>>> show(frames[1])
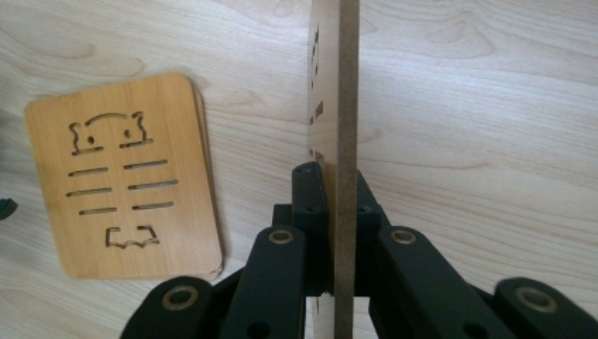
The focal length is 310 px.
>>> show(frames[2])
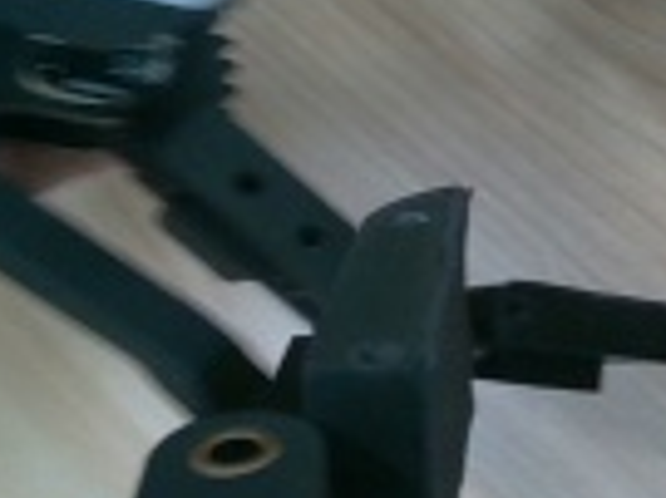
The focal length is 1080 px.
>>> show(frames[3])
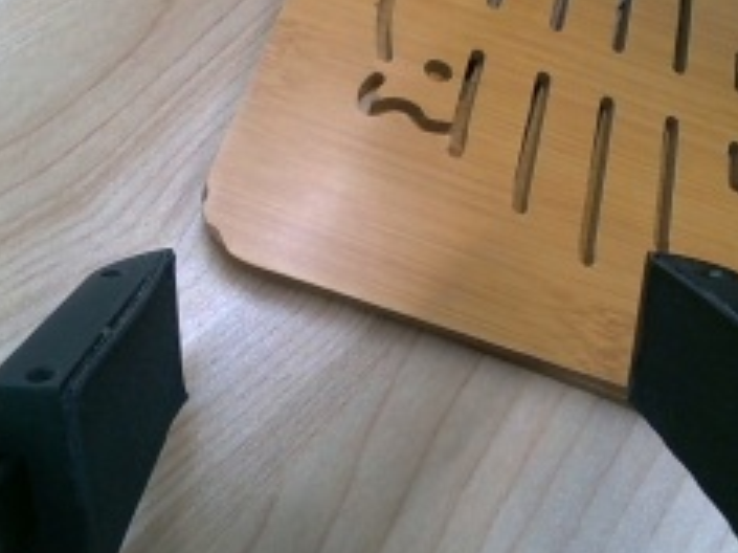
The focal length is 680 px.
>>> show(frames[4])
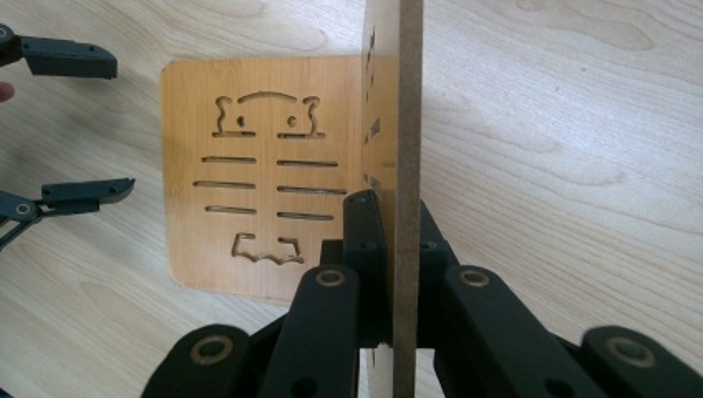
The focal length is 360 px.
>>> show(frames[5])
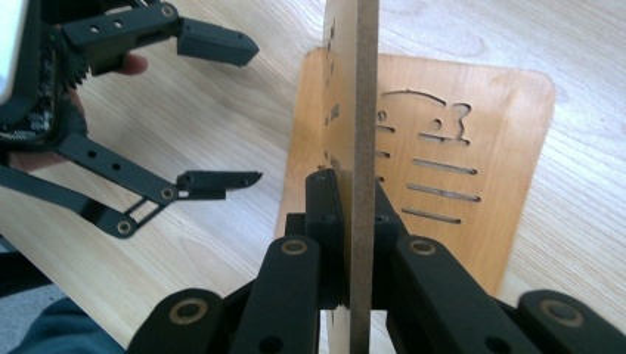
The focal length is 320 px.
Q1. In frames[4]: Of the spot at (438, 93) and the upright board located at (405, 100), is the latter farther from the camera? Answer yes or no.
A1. no

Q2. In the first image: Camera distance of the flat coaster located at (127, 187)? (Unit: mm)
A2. about 219 mm

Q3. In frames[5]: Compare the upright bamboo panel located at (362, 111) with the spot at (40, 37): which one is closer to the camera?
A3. the upright bamboo panel located at (362, 111)

